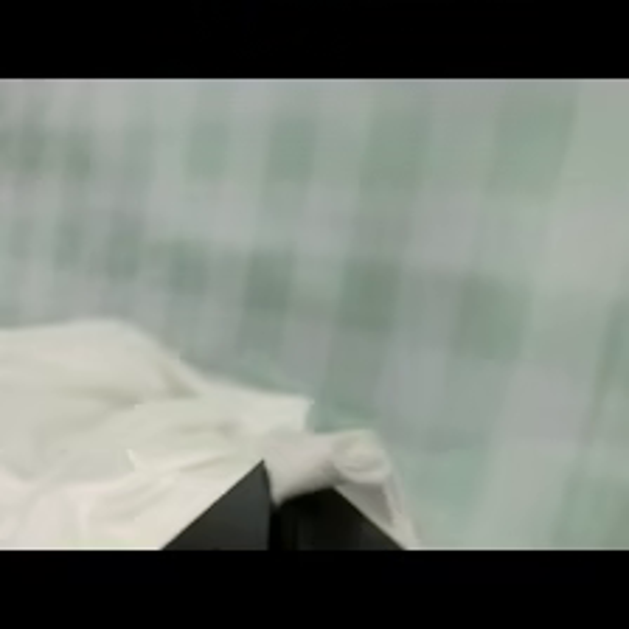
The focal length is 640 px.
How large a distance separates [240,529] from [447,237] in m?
0.287

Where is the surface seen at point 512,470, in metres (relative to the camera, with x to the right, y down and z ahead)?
(0.135, 0.068, 0.364)

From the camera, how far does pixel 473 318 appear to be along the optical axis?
1.229ft

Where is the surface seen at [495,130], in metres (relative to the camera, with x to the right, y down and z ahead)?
(0.123, -0.121, 0.356)

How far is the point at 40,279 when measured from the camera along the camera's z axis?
0.603 meters

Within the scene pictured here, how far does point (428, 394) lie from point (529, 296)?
0.082 m

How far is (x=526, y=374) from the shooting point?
1.177 feet

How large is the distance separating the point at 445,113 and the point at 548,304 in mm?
125

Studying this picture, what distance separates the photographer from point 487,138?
360 mm

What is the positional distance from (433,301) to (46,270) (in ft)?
1.240

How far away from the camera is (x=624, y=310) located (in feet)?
1.077

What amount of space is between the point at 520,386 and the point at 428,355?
57 mm

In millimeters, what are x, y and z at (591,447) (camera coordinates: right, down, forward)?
(168, 52, 341)

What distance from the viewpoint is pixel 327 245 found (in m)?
0.432

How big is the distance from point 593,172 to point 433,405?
153 millimetres

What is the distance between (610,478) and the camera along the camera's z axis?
33.5 centimetres

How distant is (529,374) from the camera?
358 mm

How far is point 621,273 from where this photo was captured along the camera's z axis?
0.327 m
